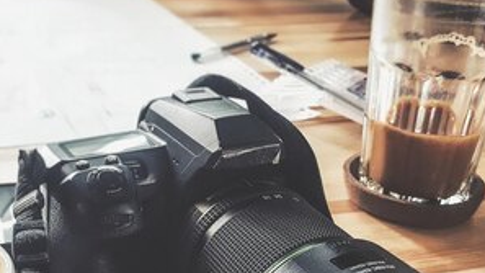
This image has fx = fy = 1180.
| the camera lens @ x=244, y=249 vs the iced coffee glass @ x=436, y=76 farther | the iced coffee glass |
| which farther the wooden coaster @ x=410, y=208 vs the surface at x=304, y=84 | the surface at x=304, y=84 |
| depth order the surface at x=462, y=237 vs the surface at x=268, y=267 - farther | the surface at x=462, y=237 |
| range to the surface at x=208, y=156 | 61cm |
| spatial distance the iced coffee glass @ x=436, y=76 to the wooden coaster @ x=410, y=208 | 9cm |
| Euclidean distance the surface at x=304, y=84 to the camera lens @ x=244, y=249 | 37cm |
